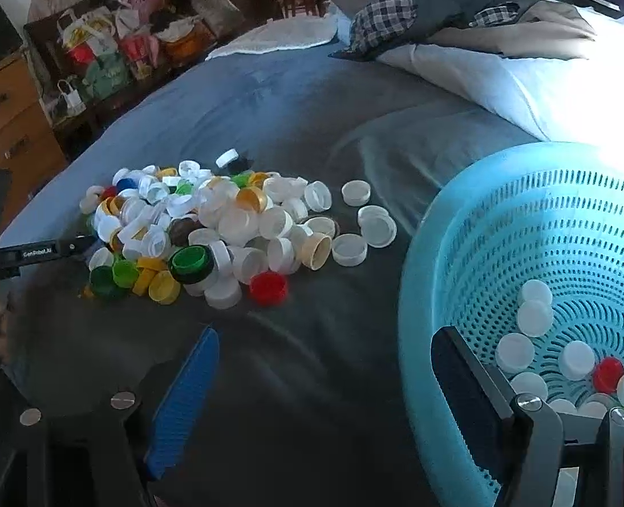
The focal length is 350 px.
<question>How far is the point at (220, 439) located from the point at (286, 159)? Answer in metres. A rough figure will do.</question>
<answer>0.36</answer>
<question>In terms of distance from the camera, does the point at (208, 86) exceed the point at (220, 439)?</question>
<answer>yes</answer>
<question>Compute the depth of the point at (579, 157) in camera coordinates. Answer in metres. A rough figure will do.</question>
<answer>0.23</answer>
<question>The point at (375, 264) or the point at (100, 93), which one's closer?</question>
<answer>point at (375, 264)</answer>
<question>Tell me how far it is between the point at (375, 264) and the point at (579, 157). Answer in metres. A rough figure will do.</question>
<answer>0.22</answer>
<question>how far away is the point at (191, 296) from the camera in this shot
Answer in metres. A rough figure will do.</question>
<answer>0.30</answer>
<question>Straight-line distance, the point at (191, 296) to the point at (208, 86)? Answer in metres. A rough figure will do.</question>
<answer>0.63</answer>
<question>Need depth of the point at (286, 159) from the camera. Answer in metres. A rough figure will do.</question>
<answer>0.47</answer>
